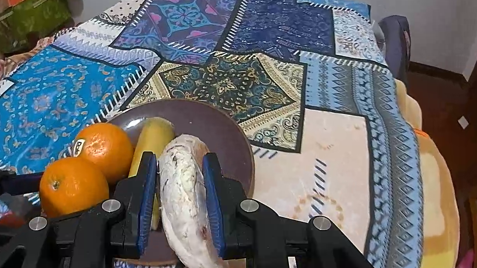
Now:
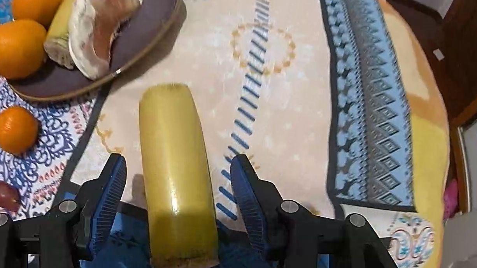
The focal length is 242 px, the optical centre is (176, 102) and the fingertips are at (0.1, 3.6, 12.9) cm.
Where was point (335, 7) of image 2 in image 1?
[380, 161]
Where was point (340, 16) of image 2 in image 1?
[383, 170]
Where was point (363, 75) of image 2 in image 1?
[391, 232]
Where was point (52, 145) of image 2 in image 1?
out of view
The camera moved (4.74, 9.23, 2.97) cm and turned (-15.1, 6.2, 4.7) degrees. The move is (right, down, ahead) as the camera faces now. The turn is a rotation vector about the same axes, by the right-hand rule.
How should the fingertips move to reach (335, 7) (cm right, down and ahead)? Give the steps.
Match in image 1: (380, 161)
Lens distortion: too large to triangulate
Estimated depth ≈ 20.0 cm
Right of the camera ≈ 16.8 cm
Down from the camera ≈ -10.0 cm
From the fingertips = (right, down, depth) - fingertips = (16.8, -10.0, 20.0) - (0.1, 3.6, 12.9) = (16.7, -13.6, 7.1) cm
Between the fingers? no
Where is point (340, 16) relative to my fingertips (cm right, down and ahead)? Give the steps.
Match in image 1: (383, 170)
Lens distortion: too large to triangulate
Estimated depth ≈ 19.3 cm
Right of the camera ≈ 16.7 cm
Down from the camera ≈ -8.7 cm
From the fingertips = (right, down, depth) - fingertips = (16.7, -8.7, 19.3) - (0.1, 3.6, 12.9) = (16.6, -12.3, 6.4) cm
Between the fingers? no
